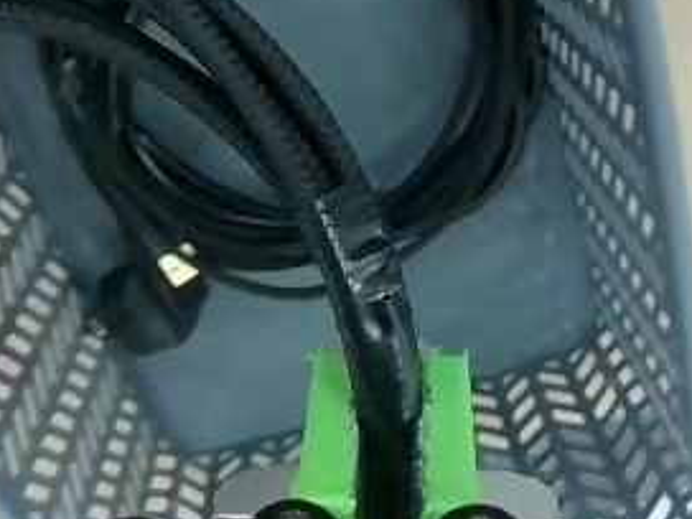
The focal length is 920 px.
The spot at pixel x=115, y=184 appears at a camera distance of 12.7 inches.
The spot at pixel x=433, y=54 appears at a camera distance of 13.0 inches.
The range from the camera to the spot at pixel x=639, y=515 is 12.2 inches.
